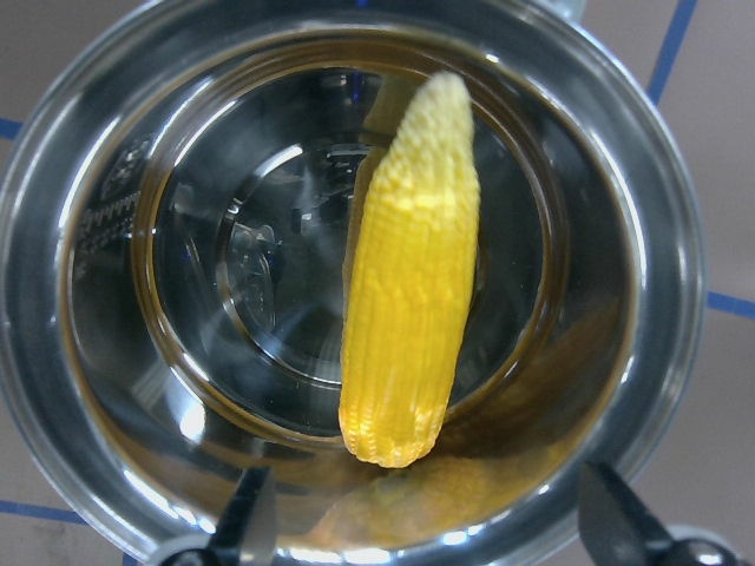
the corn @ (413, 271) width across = 4.5 cm.
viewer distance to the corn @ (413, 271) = 19.7 cm.
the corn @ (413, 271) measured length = 16.3 cm.
